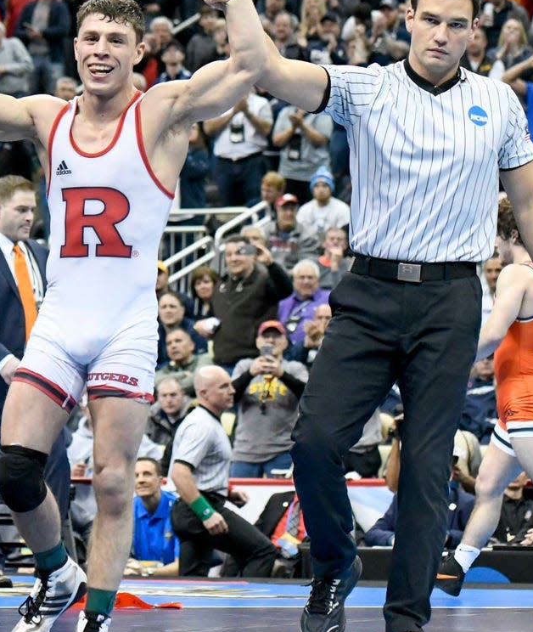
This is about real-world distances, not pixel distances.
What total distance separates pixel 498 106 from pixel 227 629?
238 cm

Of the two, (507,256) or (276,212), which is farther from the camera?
(276,212)

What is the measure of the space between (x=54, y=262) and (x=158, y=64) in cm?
1214

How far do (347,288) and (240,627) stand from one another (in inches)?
73.0

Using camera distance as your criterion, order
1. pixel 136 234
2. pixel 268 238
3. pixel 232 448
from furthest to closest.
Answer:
pixel 268 238
pixel 232 448
pixel 136 234

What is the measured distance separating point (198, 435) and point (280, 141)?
5.79 metres

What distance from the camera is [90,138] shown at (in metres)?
5.49

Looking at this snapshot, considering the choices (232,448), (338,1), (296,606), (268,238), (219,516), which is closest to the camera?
(296,606)

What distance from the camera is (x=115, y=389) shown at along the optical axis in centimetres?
534

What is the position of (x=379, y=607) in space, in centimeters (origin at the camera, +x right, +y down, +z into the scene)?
(52, 135, 784)

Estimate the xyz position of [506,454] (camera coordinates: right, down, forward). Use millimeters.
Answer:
(1188, 687, 8380)

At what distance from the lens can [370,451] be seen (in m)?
11.7

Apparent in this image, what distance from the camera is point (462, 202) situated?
529 centimetres

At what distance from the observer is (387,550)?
10004mm

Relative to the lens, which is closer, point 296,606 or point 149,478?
point 296,606

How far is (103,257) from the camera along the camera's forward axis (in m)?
5.40

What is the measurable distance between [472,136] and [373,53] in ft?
36.5

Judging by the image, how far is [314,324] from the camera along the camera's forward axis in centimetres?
1280

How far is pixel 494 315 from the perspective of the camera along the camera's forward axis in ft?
26.5

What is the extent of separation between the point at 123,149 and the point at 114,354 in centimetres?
67

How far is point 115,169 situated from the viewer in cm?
541

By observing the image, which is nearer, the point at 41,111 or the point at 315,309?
the point at 41,111

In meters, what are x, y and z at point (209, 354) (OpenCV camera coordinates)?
(-0.47, 0.32, 13.81)
